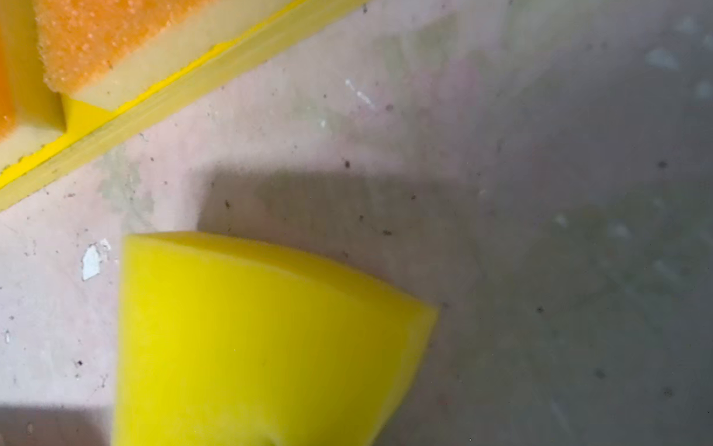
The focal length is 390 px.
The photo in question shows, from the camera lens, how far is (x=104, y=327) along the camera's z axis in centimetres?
12.8

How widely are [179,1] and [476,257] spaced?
8.4 centimetres

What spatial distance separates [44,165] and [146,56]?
2.64 inches

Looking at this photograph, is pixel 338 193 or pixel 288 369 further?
pixel 338 193

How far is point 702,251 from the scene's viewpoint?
84 millimetres

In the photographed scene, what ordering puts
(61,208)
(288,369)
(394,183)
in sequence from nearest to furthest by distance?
(288,369)
(394,183)
(61,208)

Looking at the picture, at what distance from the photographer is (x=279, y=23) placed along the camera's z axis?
0.315ft

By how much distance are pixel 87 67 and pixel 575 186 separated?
0.375 feet

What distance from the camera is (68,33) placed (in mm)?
89

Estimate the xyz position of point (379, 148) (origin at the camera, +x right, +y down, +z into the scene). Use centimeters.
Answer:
(0.5, -1.7, 10.1)

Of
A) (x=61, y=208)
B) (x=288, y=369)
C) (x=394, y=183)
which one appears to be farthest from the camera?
(x=61, y=208)

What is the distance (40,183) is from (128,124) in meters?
0.05

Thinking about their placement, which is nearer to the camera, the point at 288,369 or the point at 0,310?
the point at 288,369

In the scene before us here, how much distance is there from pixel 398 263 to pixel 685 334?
5.5 cm

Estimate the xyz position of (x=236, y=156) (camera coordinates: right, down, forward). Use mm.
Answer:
(-36, -18, 113)

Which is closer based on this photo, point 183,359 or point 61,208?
point 183,359

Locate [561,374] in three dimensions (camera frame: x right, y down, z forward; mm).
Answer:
(42, 30, 90)

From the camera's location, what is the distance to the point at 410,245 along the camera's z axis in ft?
0.32

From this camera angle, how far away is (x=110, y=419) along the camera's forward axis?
12.8cm

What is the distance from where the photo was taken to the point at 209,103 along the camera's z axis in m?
0.12

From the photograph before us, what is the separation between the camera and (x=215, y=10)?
85 mm

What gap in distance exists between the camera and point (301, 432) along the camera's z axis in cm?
7.9
